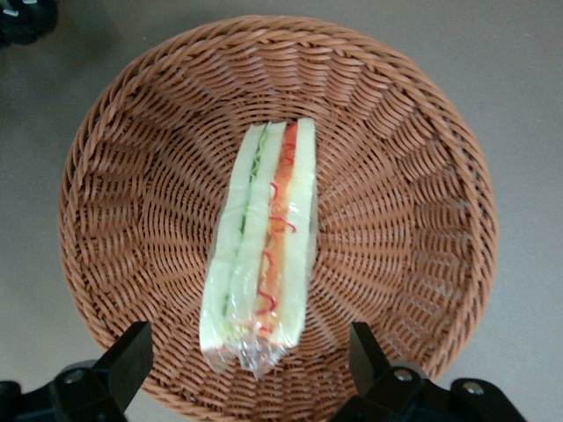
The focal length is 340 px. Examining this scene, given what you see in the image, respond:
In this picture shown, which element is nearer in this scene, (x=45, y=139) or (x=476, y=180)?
(x=476, y=180)

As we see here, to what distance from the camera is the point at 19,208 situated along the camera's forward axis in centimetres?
29.3

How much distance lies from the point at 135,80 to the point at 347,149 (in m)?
0.14

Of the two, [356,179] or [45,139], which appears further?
[45,139]

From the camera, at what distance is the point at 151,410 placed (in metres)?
0.32

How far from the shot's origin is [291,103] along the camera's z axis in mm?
241

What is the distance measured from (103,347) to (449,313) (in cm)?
24.9

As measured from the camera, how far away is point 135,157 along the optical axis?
0.810 ft

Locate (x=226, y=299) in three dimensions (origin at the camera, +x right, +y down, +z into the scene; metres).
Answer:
(-0.029, 0.042, 0.171)

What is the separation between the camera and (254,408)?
0.881 ft

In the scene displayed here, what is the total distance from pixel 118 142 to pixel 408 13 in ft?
0.74

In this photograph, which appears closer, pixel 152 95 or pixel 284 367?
pixel 152 95

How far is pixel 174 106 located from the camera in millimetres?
236

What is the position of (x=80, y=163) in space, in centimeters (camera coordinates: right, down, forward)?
(-13.3, -3.4, 22.1)

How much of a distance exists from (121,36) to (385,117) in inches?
8.26

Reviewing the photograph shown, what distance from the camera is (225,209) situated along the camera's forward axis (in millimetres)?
191

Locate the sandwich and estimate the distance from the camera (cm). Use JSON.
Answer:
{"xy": [264, 238], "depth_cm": 18.1}

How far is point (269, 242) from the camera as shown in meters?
0.18
